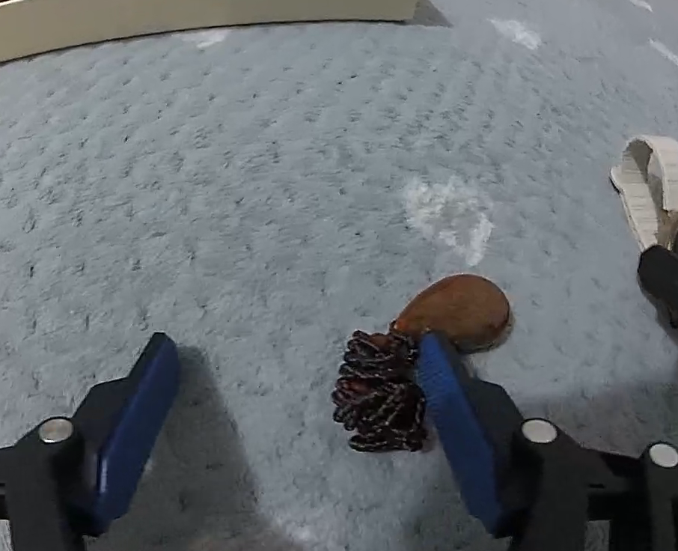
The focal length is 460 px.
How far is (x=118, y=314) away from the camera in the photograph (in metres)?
0.123

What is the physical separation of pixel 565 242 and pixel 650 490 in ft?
0.403

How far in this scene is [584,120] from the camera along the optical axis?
21.4cm

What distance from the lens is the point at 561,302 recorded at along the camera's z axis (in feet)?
0.496

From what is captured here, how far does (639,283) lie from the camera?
0.531 feet

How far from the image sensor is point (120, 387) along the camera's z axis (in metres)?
0.087

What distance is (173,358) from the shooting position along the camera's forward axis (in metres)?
0.112

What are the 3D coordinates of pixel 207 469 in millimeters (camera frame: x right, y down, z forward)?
(-32, 49, 106)

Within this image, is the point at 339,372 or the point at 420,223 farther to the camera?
the point at 420,223

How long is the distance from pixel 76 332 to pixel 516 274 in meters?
0.143

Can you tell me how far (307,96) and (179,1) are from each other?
84 mm

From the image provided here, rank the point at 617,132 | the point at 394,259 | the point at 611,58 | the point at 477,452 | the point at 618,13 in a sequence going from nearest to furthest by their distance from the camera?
the point at 477,452 < the point at 394,259 < the point at 617,132 < the point at 611,58 < the point at 618,13

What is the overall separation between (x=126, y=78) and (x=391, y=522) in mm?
197

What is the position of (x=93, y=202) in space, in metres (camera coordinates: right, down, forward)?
(-0.083, -0.024, 0.140)

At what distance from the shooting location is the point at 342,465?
112 millimetres

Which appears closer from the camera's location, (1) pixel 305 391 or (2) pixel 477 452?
(2) pixel 477 452

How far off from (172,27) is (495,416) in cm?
21.9

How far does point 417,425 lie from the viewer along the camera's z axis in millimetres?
115

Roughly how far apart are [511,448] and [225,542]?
0.228 feet

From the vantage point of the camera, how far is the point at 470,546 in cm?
10.3

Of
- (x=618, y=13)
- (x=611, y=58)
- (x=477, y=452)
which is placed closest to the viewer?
(x=477, y=452)

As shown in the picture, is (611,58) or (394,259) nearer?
(394,259)

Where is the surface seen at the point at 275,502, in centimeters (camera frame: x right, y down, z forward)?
(-1.4, 5.6, 10.4)
